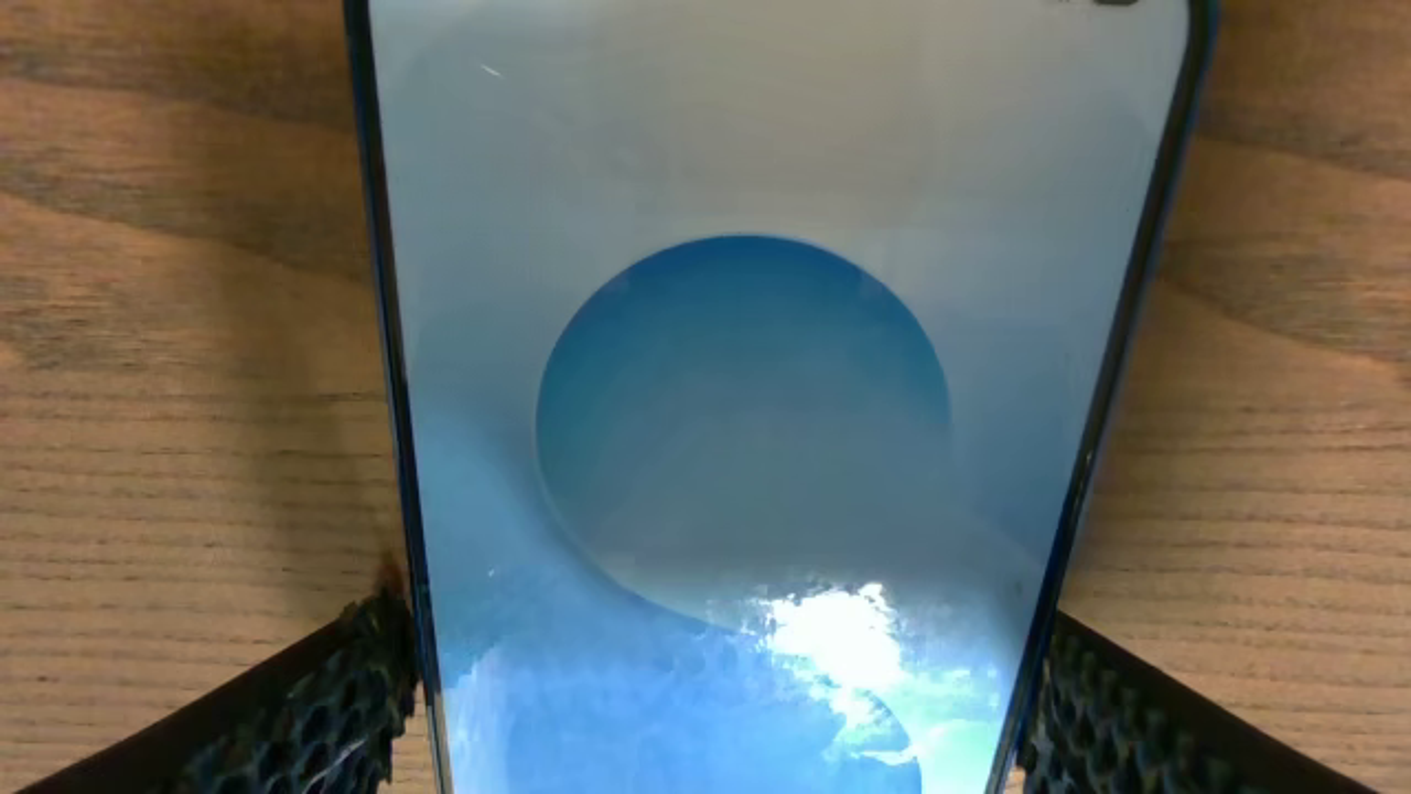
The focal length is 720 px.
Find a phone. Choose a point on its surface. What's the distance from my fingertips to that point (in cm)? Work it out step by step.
Where the fingertips would meet: pixel (704, 651), depth ≈ 9.5 cm
Phone: pixel (766, 221), depth ≈ 6.9 cm
Ahead = object depth - fingertip depth = 6.9 - 9.5 = -2.6 cm
Right of the fingertips ≈ 0.6 cm
Down from the fingertips ≈ -5.1 cm
Distance = sqrt(ahead^2 + right^2 + down^2) = sqrt((-2.6)^2 + 0.6^2 + (-5.1)^2) = 5.8 cm
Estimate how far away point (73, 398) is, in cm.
8.5
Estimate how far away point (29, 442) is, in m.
0.09
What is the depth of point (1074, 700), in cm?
8.3
